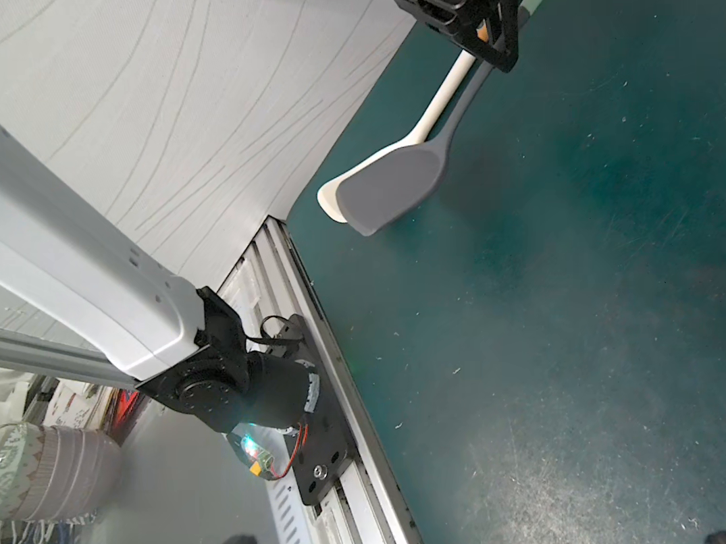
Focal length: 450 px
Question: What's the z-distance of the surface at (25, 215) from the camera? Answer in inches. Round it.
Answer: 12 in

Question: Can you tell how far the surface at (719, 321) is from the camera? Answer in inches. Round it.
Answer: 9 in

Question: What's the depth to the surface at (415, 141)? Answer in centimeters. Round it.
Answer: 50 cm

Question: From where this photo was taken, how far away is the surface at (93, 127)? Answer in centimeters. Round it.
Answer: 61 cm

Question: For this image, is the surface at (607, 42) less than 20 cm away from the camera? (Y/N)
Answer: N

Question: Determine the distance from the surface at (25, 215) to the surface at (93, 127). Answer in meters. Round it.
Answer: 0.35 m

